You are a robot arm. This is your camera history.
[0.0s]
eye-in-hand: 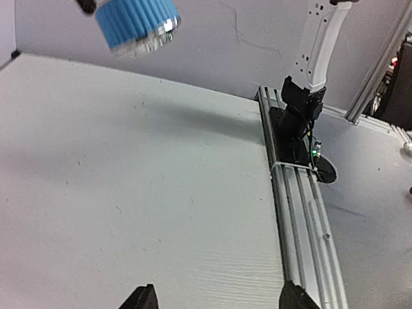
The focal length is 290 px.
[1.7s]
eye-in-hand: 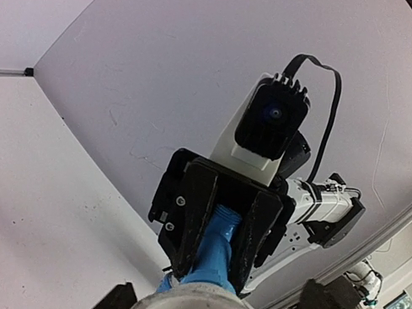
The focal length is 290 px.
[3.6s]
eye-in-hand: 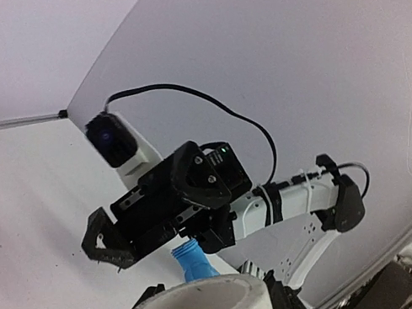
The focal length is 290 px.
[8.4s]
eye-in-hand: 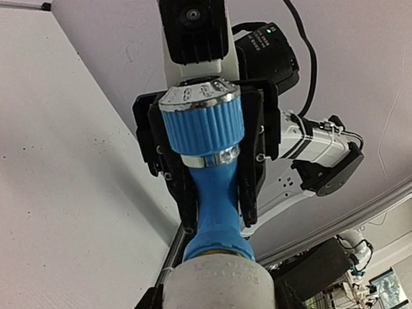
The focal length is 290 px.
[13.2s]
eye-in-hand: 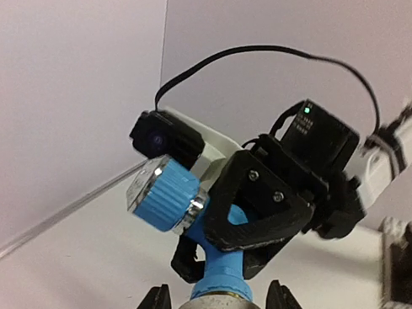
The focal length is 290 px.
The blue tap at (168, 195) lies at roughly 14.3 cm from the camera.
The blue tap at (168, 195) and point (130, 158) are 74.3 cm apart.
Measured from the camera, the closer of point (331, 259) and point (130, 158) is point (331, 259).
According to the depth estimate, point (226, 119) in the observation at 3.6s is 75.7 cm from the camera.
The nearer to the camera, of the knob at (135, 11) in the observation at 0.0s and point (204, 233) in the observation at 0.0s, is the knob at (135, 11) in the observation at 0.0s.
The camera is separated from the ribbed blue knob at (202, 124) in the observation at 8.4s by 12.1 cm.
